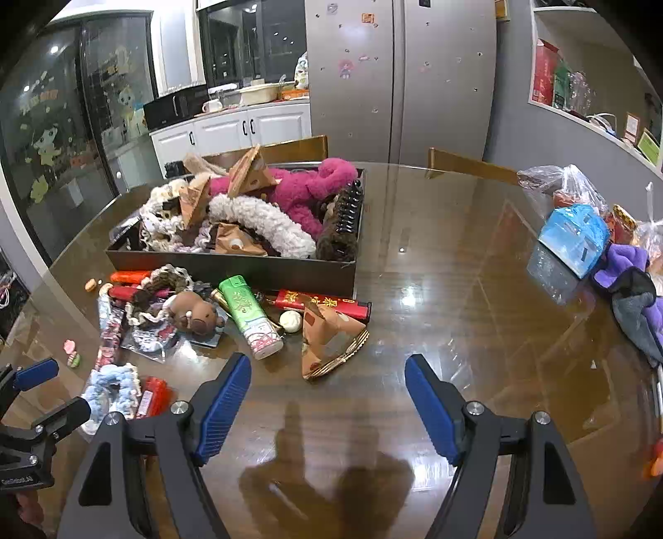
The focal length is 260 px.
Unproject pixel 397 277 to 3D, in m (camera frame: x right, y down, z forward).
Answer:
(0.069, -0.009, 0.243)

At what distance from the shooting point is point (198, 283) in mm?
232

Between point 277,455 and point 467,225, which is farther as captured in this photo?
point 467,225

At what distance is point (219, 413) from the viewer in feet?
0.250

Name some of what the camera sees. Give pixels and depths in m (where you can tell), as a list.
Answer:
- blue packet [576,240]
- green lighter [248,314]: 0.184 m
- dark box [248,265]: 0.208 m
- brown triangular snack packet [327,339]: 0.155 m

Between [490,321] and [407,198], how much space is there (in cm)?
23.3

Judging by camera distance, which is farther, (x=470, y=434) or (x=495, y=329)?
(x=495, y=329)

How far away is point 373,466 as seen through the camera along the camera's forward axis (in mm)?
130

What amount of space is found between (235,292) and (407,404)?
6.21 inches

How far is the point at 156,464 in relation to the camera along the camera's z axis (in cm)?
12.0

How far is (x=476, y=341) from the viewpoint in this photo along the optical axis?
187 mm

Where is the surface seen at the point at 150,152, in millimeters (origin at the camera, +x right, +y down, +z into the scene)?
(-1548, -1176, 1611)

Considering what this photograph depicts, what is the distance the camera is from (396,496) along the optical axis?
0.113 metres

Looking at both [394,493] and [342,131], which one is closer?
[394,493]

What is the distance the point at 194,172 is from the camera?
12.09 inches

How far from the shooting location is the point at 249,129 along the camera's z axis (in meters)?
1.427

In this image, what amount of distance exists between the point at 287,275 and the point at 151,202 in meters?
0.192

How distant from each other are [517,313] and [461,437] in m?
0.206
